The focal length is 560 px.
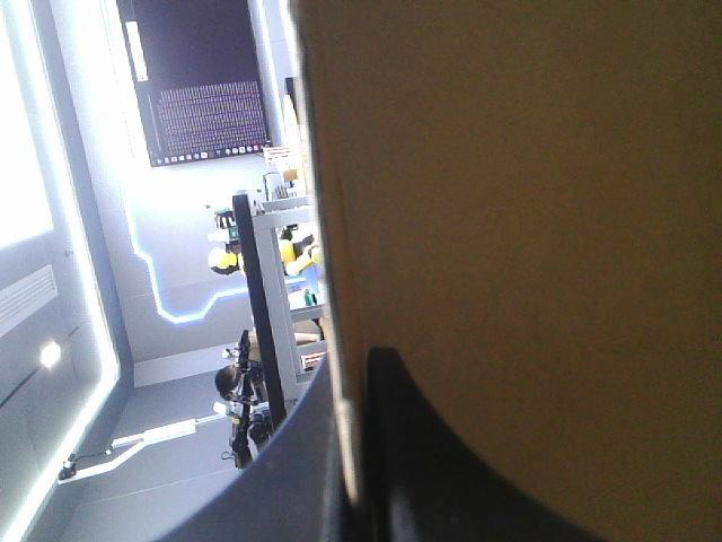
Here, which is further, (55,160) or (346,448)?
(55,160)

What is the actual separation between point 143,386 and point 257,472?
17.384ft

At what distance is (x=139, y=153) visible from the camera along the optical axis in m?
4.508

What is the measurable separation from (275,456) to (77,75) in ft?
16.107

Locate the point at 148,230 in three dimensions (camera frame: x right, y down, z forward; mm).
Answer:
(-1724, -102, 4644)

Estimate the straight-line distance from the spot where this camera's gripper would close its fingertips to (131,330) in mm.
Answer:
5119

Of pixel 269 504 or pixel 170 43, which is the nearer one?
pixel 269 504

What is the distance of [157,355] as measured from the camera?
4894 millimetres

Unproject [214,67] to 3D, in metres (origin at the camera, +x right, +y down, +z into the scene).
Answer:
(-1.122, -1.398, 4.451)

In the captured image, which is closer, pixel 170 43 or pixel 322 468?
pixel 322 468

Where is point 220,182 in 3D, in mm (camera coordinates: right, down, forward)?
(-1134, -509, 4662)

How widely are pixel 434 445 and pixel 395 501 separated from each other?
13mm

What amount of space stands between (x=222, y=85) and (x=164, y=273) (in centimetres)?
164.5

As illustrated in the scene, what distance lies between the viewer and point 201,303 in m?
4.851

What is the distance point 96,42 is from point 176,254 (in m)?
1.743

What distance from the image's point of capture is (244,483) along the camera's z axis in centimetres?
7.0

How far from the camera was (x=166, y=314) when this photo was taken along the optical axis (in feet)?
15.822

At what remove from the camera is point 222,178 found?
15.290 feet

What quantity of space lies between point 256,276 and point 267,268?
1.83 inches

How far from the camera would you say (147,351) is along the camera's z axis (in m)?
4.871

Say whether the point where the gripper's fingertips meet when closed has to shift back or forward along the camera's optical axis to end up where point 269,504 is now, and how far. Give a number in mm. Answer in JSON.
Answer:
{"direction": "back", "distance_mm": 54}

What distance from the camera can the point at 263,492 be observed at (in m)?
0.068

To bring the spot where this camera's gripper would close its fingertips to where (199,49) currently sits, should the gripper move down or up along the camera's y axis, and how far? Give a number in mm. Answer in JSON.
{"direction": "up", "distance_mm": 1555}

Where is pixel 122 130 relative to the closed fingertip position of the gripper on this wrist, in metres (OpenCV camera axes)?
(-1.850, -0.924, 4.322)

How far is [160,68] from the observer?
4.388 m
